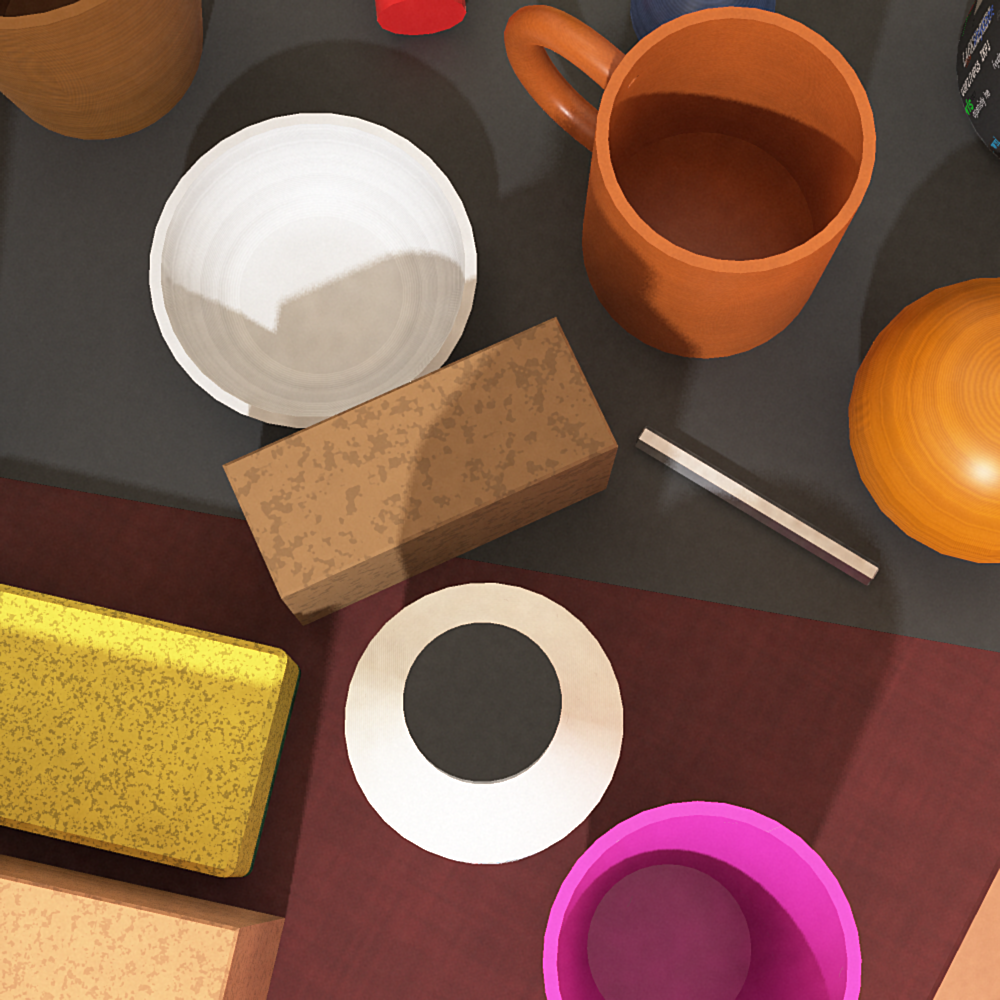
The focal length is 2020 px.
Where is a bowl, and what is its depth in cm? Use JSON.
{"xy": [311, 267], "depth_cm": 56.0}
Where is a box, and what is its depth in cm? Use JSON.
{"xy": [425, 472], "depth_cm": 49.5}
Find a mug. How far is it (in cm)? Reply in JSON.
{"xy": [706, 167], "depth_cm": 56.6}
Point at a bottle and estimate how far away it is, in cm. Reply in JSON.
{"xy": [484, 722], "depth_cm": 37.9}
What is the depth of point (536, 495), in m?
0.51
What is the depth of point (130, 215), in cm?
56.7
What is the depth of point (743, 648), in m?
0.55
